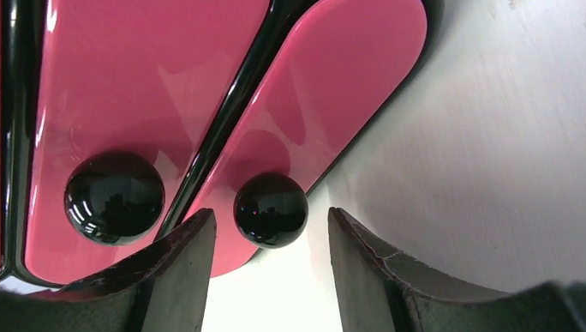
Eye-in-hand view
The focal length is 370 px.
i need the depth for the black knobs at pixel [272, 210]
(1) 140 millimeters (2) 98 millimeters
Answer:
(1) 140 millimeters
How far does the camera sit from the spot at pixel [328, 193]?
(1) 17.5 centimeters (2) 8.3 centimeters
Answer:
(1) 17.5 centimeters
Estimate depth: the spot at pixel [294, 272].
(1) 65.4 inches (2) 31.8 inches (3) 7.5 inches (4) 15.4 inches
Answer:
(3) 7.5 inches
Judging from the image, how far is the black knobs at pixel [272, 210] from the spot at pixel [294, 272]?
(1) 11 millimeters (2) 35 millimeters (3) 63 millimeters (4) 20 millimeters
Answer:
(3) 63 millimeters
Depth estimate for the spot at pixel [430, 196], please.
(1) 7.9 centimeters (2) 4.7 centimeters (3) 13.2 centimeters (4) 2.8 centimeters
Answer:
(3) 13.2 centimeters
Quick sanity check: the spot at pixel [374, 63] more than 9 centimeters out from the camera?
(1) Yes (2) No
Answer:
(1) Yes
